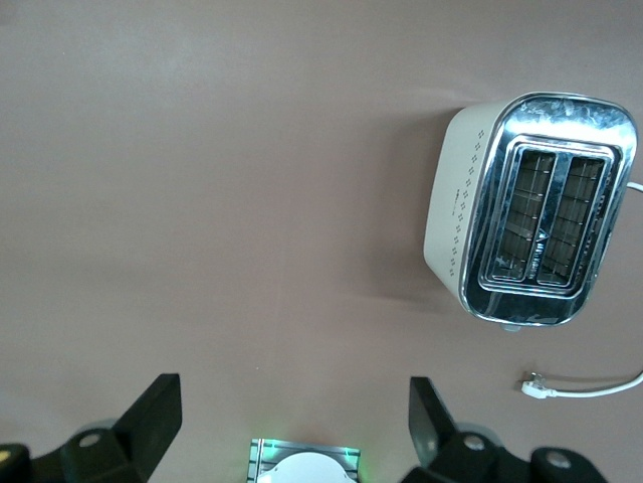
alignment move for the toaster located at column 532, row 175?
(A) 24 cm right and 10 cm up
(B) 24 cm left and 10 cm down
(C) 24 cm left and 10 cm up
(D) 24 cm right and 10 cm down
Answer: A
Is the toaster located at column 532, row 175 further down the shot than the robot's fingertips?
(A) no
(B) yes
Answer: A
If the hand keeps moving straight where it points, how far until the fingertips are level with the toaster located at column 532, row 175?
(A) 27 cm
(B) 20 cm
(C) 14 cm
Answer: A
